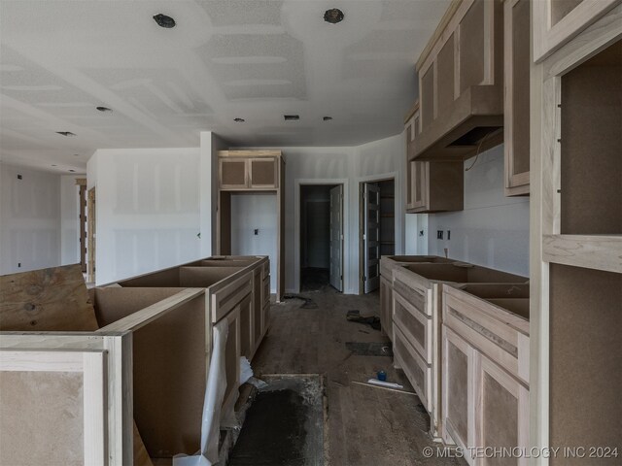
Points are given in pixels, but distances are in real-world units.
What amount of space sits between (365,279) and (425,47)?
3.68 metres

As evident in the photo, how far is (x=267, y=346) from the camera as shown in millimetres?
2992

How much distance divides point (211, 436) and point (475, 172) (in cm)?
256

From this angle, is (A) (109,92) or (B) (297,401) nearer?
(B) (297,401)

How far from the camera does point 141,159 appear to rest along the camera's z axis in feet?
17.8

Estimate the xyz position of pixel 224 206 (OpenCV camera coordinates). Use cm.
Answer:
(-142, -44, 479)

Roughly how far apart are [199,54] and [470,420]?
302 centimetres

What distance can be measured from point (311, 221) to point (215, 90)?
20.1 feet

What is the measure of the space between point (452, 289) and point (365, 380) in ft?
3.99

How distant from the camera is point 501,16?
1.52 meters

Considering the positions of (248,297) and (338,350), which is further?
(338,350)

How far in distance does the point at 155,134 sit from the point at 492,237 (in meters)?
4.70

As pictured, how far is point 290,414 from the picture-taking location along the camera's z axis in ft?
6.30

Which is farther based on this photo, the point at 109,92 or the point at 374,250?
the point at 374,250

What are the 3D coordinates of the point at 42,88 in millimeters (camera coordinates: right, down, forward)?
(-2752, -1478, 2998)

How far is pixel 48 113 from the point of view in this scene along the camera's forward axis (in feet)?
11.9

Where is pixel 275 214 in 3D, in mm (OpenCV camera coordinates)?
(-638, -341, 5266)

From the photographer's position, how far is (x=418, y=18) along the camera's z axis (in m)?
1.98

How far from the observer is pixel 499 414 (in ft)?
3.77

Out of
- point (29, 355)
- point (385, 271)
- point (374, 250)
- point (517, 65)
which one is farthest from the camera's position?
point (374, 250)

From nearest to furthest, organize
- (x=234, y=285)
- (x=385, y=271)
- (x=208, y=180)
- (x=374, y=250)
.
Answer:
(x=234, y=285) → (x=385, y=271) → (x=208, y=180) → (x=374, y=250)

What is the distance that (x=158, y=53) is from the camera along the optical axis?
2.38 meters

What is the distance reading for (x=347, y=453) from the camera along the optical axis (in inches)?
63.0
